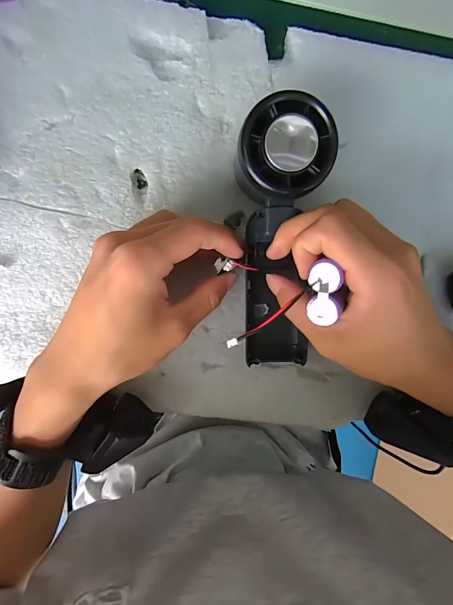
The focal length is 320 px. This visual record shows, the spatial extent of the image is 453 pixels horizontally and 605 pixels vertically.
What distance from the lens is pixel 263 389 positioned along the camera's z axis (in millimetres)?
245

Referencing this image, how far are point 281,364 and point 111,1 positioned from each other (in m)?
0.272

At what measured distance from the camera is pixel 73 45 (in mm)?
213

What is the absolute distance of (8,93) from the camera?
0.702 ft

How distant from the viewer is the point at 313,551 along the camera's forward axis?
0.723 feet

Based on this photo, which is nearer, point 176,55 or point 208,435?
point 176,55

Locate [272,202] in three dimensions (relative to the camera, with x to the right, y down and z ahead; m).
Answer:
(0.029, -0.064, 0.207)

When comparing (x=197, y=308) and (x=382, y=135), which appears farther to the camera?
(x=382, y=135)

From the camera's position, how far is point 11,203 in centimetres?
21.9

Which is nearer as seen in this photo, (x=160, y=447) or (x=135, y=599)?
(x=135, y=599)

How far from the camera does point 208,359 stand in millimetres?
242

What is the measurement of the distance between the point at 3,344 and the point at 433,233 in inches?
12.78

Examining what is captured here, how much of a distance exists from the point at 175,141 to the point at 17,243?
0.129 metres

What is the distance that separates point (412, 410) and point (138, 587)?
0.212 m

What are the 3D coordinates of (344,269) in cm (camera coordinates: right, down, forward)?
(5.9, -1.7, 16.1)

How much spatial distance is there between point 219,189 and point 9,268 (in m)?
0.155

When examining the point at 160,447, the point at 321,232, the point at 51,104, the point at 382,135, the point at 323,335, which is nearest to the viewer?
the point at 321,232

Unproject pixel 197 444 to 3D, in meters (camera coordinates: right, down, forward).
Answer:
(-0.032, 0.156, 0.355)

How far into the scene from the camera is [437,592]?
0.224 meters

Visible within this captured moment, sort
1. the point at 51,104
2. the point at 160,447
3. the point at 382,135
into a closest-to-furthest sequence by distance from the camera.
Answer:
the point at 51,104 < the point at 382,135 < the point at 160,447

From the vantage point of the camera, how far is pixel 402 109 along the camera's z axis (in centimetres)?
23.5

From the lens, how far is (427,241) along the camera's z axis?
0.806ft

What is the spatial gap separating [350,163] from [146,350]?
19.5 centimetres
